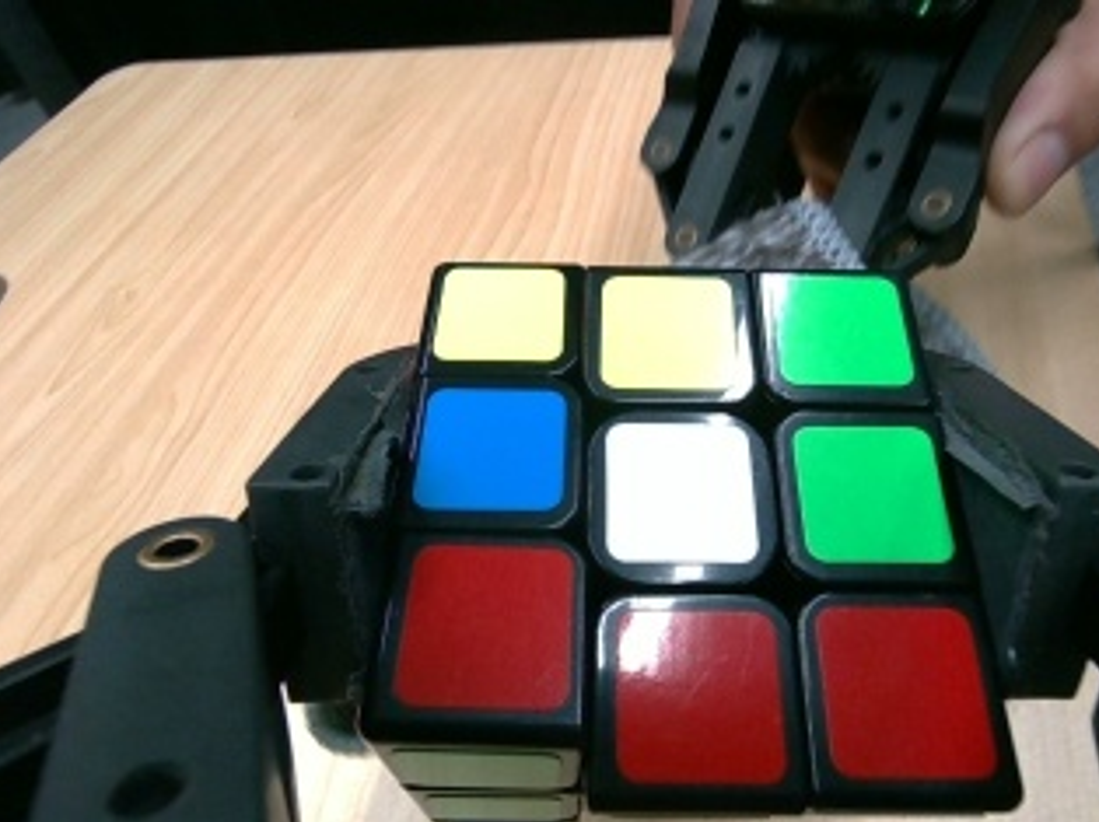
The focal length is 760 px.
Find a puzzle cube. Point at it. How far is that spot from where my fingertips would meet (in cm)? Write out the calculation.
Where the fingertips would meet: at (669, 433), depth ≈ 11.2 cm
Puzzle cube: at (684, 526), depth ≈ 8.3 cm
Forward = object depth - fingertip depth = 8.3 - 11.2 = -2.9 cm
Right of the fingertips ≈ -0.1 cm
Down from the fingertips ≈ 1.0 cm
Straight-line distance = sqrt(forward^2 + right^2 + down^2) = sqrt((-2.9)^2 + (-0.1)^2 + 1.0^2) = 3.1 cm
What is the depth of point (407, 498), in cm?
8.5
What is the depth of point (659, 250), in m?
0.327
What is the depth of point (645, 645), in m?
0.076
